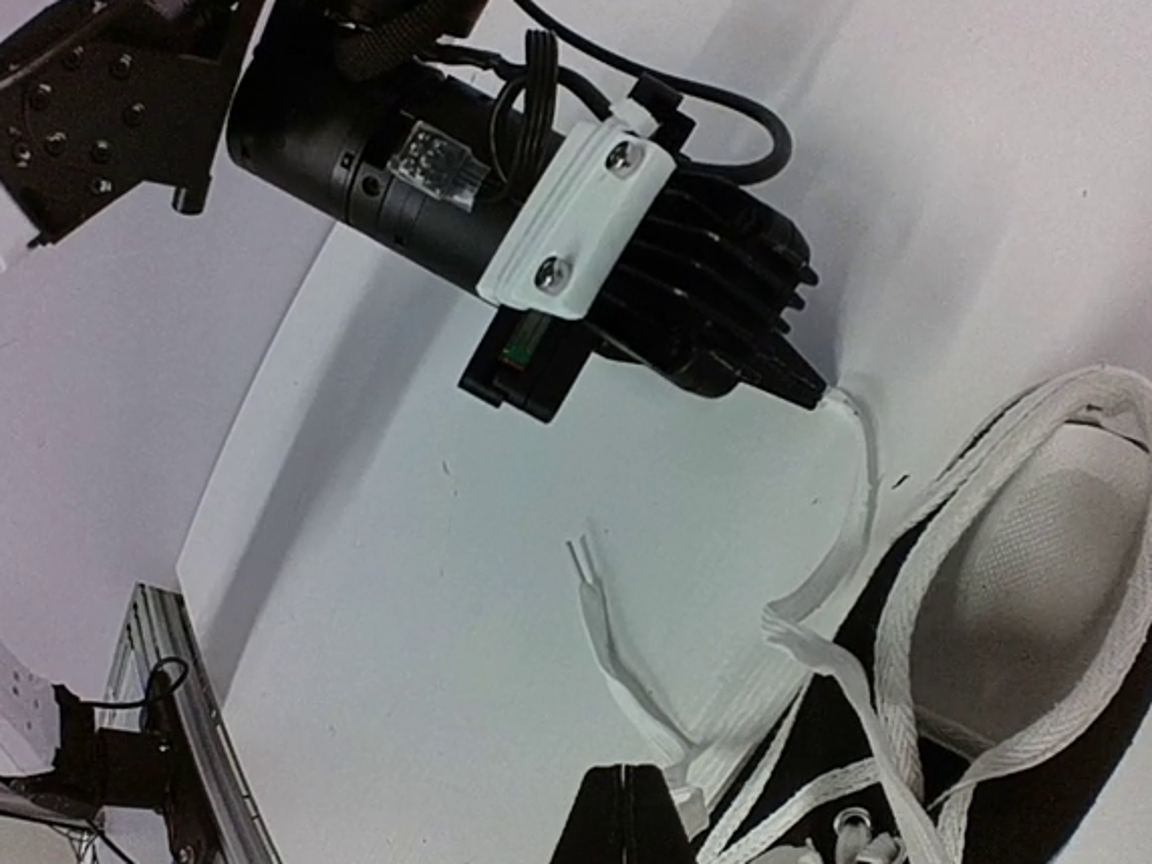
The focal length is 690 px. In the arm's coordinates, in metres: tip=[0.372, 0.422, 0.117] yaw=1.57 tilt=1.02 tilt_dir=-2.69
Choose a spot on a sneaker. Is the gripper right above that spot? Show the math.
Sneaker: pixel (1018, 627)
Spot straight below the gripper: (793, 764)
Error right in the picture ≈ 0.051 m
Error up in the picture ≈ 0.025 m
Picture right, in the arm's axes = (cos(yaw), sin(yaw)) = (cos(1.57), sin(1.57)) = (0.001, 1.000)
Picture up, in the arm's axes = (-sin(yaw), cos(yaw)) = (-1.000, 0.001)
Move = error right * picture right + error up * picture up = 0.051 * (0.001, 1.000) + 0.025 * (-1.000, 0.001) = (-0.025, 0.051) m
Target = tip + move = (0.372, 0.422) + (-0.025, 0.051) = (0.347, 0.473) m
Length of the move = sqrt((-0.025)^2 + 0.051^2) = 0.057 m
Lined up (within 0.02 m)? 0.057 >= 0.02, so no
